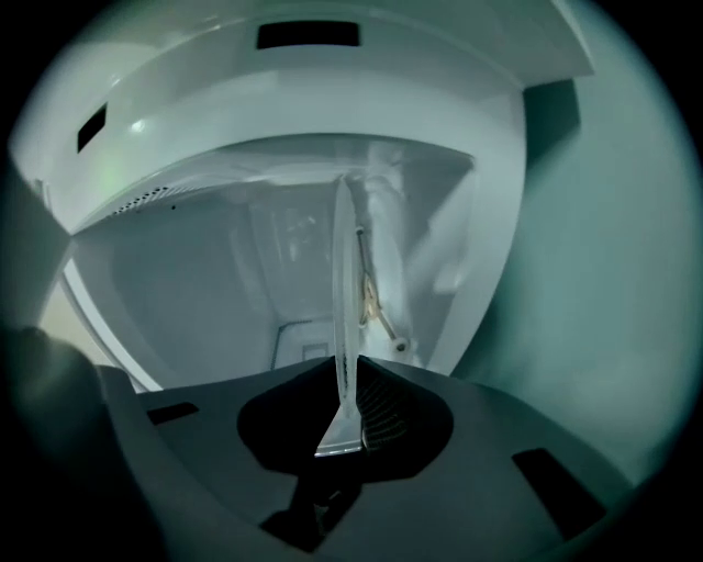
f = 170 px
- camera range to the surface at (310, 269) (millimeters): 317
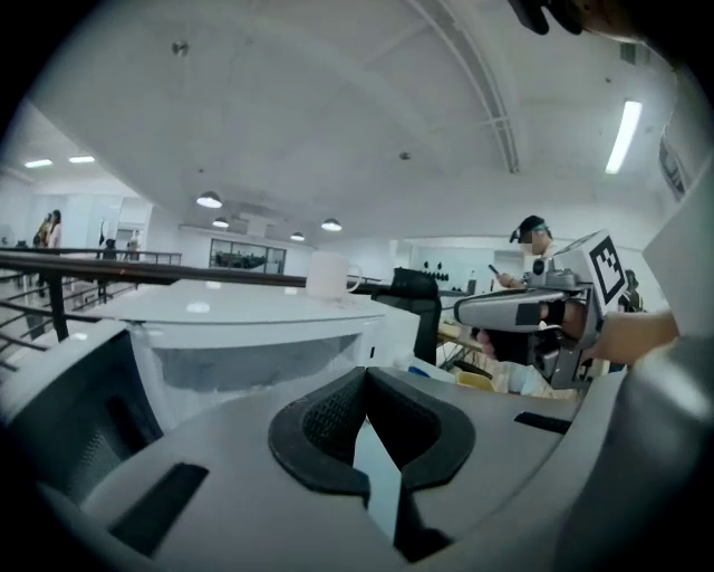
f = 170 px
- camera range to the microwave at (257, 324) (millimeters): 162
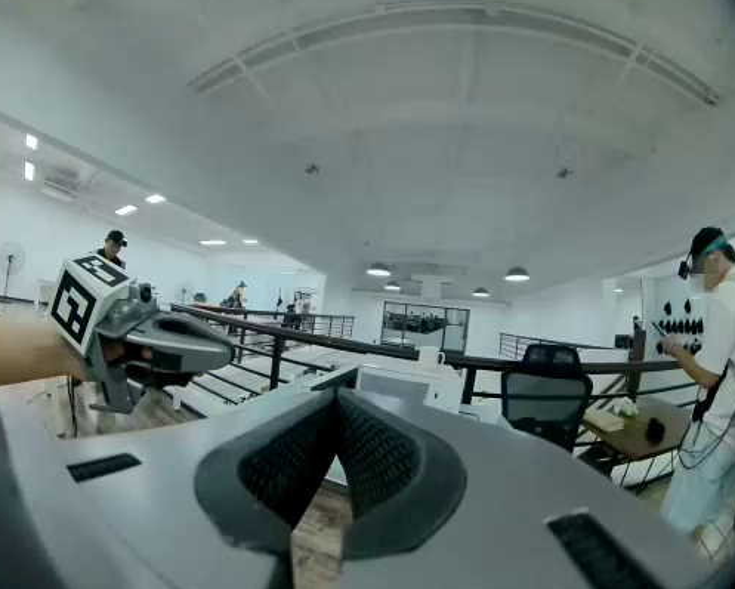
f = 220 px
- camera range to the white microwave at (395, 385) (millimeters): 902
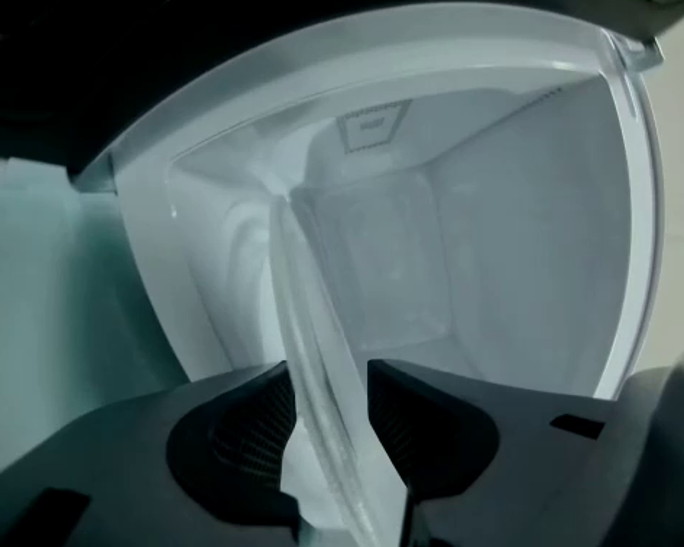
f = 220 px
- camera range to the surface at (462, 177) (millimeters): 203
